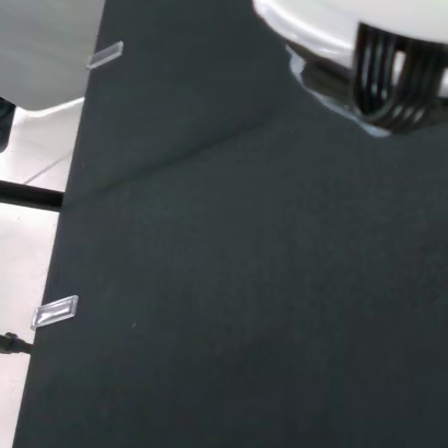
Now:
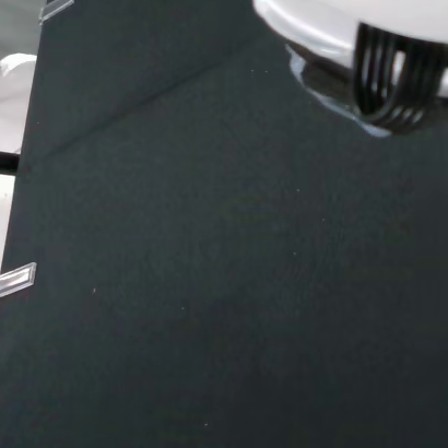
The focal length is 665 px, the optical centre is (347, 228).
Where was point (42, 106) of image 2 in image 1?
[87, 149]
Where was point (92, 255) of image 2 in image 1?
[132, 292]
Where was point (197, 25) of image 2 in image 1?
[239, 86]
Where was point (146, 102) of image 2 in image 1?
[189, 153]
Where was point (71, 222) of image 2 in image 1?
[112, 260]
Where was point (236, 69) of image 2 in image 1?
[275, 130]
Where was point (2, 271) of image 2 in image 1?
[44, 301]
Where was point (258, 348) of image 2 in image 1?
[288, 388]
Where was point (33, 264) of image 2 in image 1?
[75, 297]
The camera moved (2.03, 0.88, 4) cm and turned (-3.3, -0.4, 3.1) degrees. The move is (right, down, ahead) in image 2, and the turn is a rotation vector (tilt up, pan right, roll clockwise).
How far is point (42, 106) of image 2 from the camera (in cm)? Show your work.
Same point in image 1: (87, 149)
Lens distortion: small
With the camera's turn undone = (87, 149) rotated by (3.3, 0.4, -3.1) degrees = (85, 124)
Shift in x = 85 - 42 = 43 px
Pixels from centre = 85 - 347 = -262 px
Depth = (focal length · move right - pixels from centre · move ahead) / shift = (665 · 2.03 - (-262) · 4) / 43 = (1349.95 - (-1048)) / 43 = 2397.95 / 43 = 55.8 cm
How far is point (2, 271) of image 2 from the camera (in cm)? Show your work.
Same point in image 1: (44, 301)
Lens distortion: too large to triangulate
Depth by eye ≈ 50.4 cm
